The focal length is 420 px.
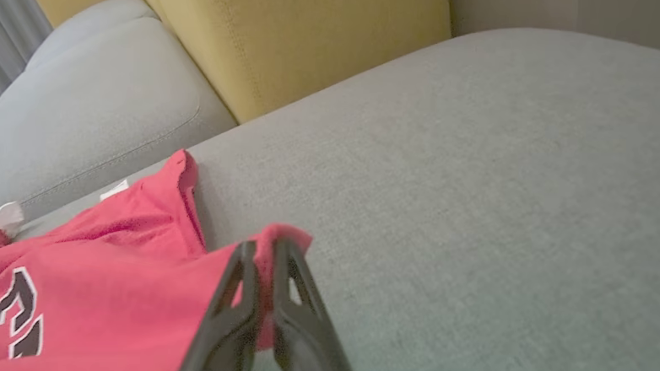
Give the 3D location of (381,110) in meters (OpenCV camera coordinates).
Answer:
(0.038, -0.057, 0.340)

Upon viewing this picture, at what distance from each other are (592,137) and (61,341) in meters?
0.303

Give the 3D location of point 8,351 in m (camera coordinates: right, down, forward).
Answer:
(-0.168, 0.087, 0.187)

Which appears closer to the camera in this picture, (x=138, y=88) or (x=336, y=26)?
(x=336, y=26)

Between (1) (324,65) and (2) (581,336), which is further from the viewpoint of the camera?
(1) (324,65)

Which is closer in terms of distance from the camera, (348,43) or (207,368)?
(207,368)

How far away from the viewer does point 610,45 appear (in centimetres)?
35.7

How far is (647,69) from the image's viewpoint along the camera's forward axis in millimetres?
301

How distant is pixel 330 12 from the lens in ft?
1.662

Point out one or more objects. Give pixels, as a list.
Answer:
- red cloth (58, 355)

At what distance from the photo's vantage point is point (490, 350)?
16.3cm

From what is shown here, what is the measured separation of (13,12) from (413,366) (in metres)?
3.848

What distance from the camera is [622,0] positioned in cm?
47.6

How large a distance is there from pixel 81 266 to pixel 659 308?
10.14 inches

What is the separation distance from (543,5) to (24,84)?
1.119 m

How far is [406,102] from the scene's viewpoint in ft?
1.117

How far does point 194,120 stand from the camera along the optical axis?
57.6cm

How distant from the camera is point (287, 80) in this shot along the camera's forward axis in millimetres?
529
